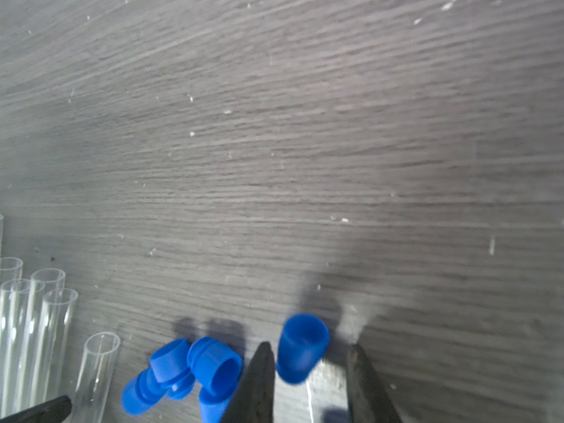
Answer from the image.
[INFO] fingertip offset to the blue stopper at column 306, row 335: left by 0 centimeters, up by 1 centimeter, back by 0 centimeters
